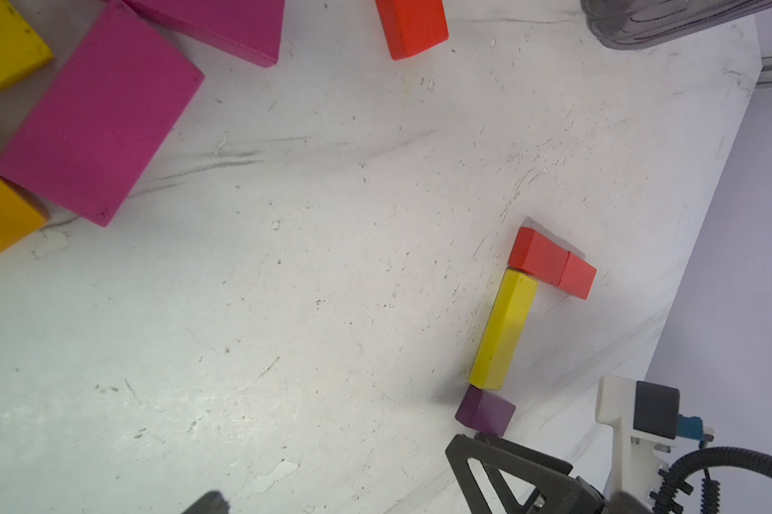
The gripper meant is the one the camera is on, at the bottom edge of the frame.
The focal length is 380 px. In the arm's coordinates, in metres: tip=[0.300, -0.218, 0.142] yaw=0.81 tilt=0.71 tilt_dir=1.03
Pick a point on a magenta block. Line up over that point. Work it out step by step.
Magenta block: pixel (101, 115)
Spot straight below the gripper: (259, 345)
Error right in the picture ≈ -0.040 m
Error up in the picture ≈ 0.092 m
Picture right, in the arm's axes = (cos(yaw), sin(yaw)) = (cos(0.81), sin(0.81)) = (0.689, 0.724)
Picture up, in the arm's axes = (-sin(yaw), cos(yaw)) = (-0.724, 0.689)
Move = error right · picture right + error up · picture up = -0.040 · (0.689, 0.724) + 0.092 · (-0.724, 0.689) = (-0.094, 0.034) m
New position = tip + move = (0.300, -0.218) + (-0.094, 0.034) = (0.206, -0.184) m
Length of the move = √((-0.094)² + 0.034²) = 0.100 m
Lined up to begin with (within 0.02 m)? 0.100 ≥ 0.02, so no
